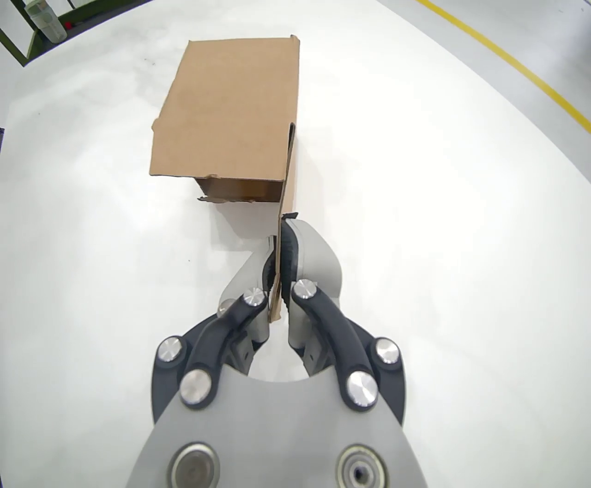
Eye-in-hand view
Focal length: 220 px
In camera coordinates, the spot at pixel (x=254, y=152) has a depth of 11.1cm.
By my estimate, the carton located at (x=230, y=115) is 11.9cm from the camera.
The spot at pixel (x=159, y=221) has a depth from the camera of 21.4cm.
distance from the spot at pixel (x=203, y=461) to the spot at pixel (x=80, y=409) is roughly 20.1cm
Of the spot at pixel (x=101, y=277) and the spot at pixel (x=69, y=165), the lower depth value goes to the spot at pixel (x=101, y=277).
Along the camera's viewing axis, the spot at pixel (x=80, y=409) is 16.6cm out.
The camera depth at the spot at pixel (x=203, y=461) is 5.0cm.
